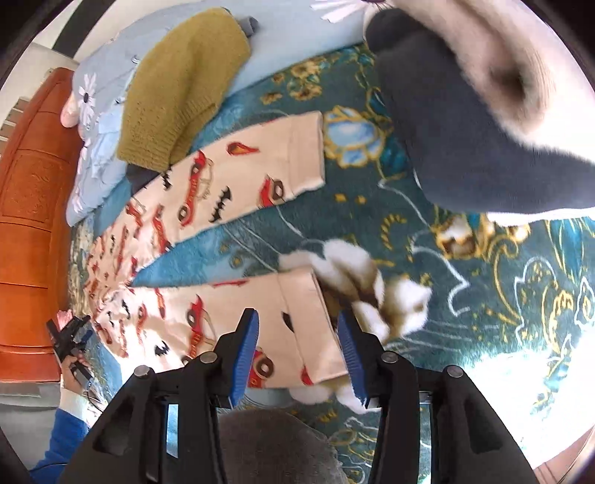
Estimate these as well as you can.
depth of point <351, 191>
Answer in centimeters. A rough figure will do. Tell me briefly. About 20 cm from the camera.
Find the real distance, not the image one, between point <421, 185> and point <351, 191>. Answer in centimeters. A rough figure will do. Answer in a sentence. My estimate is 9 cm.
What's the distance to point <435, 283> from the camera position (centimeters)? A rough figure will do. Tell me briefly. 16 cm or so.
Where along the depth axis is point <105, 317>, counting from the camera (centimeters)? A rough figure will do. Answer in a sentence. The depth is 40 cm.
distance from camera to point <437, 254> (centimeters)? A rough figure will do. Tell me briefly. 16 cm or so.
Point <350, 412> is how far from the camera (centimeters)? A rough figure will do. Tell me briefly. Roughly 18 cm from the viewpoint.
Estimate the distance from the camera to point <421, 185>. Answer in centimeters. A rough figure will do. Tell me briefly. 12 cm or so.
